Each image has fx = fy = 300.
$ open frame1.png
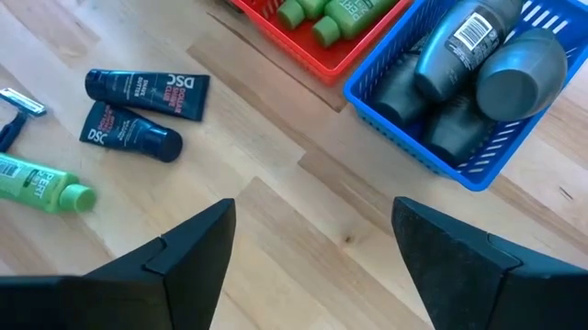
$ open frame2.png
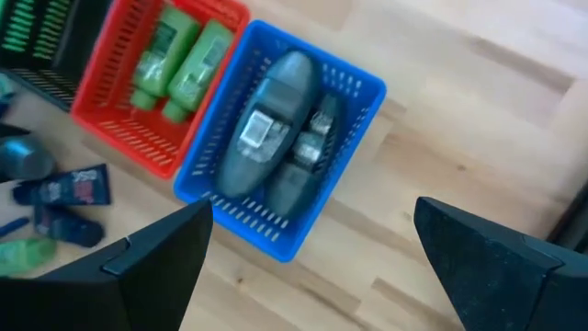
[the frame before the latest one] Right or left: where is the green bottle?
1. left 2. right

1

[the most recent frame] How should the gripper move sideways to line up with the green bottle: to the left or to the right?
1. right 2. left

2

